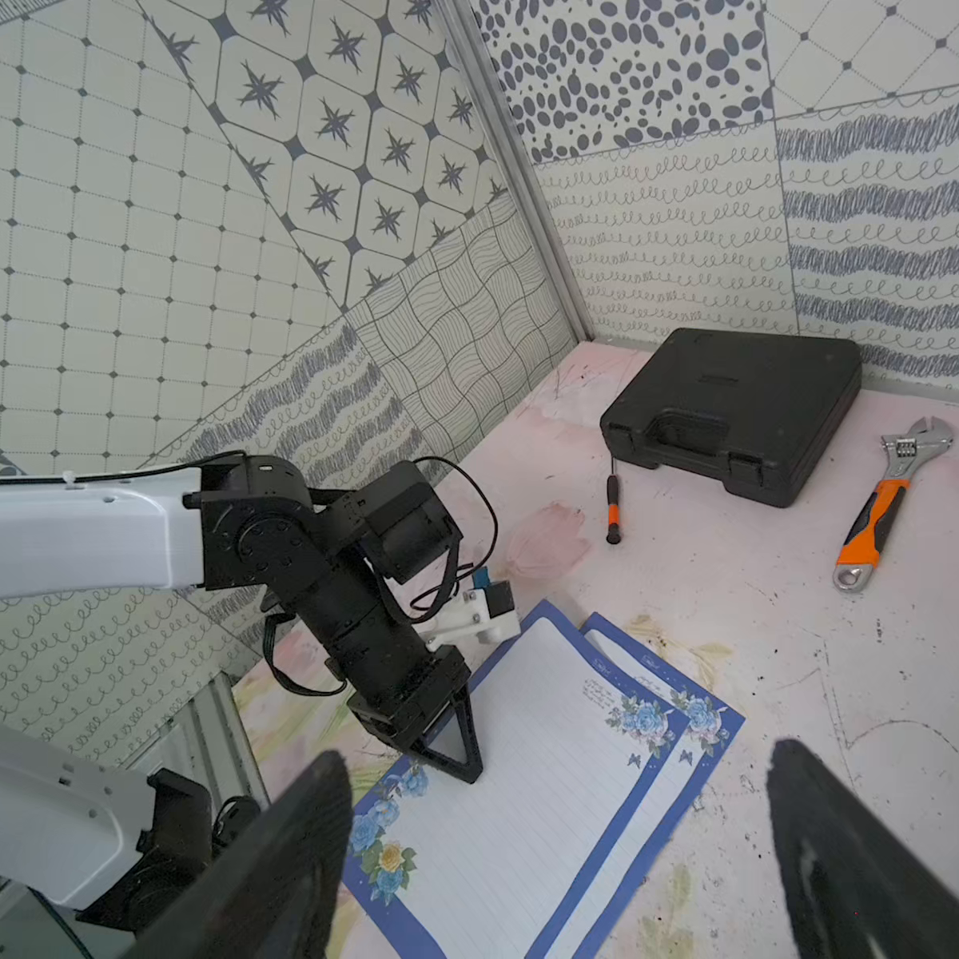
In image space, the end effector points at the thin blue-bordered stationery paper sheet at pixel (498, 867) after moving down.
Looking down the gripper's axis, the fingertips are behind the thin blue-bordered stationery paper sheet at pixel (498, 867) by one hundred seventy-eight millimetres.
To grasp the thin blue-bordered stationery paper sheet at pixel (498, 867), the jaws have to slide left.
